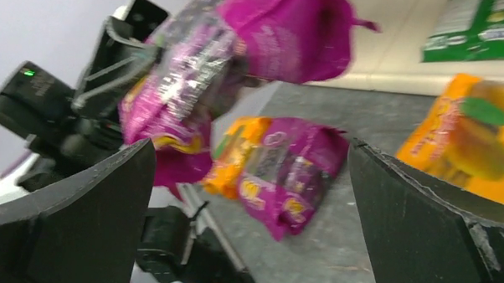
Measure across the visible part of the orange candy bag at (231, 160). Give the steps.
True size: about 14.1 cm
Edge pixels: (218, 193), (251, 117)
Size in pixels = sqrt((251 - 218)^2 + (193 - 117)^2) = 83 px
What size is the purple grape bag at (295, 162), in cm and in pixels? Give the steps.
True size: about 15.7 cm
Edge pixels: (260, 221), (318, 124)
Size in pixels = sqrt((318 - 260)^2 + (221 - 124)^2) = 113 px
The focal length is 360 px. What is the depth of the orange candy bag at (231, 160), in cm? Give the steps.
Depth = focal length * true size / size in pixels = 360 * 14.1 / 83 = 61.2 cm
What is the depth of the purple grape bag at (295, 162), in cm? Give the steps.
Depth = focal length * true size / size in pixels = 360 * 15.7 / 113 = 50.0 cm
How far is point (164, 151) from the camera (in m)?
0.195
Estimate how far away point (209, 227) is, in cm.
65.7
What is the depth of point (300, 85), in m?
0.733
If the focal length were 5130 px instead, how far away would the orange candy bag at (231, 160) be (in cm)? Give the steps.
Depth = focal length * true size / size in pixels = 5130 * 14.1 / 83 = 871.5 cm
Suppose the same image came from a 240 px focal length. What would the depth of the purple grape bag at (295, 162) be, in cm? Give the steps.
Depth = focal length * true size / size in pixels = 240 * 15.7 / 113 = 33.3 cm
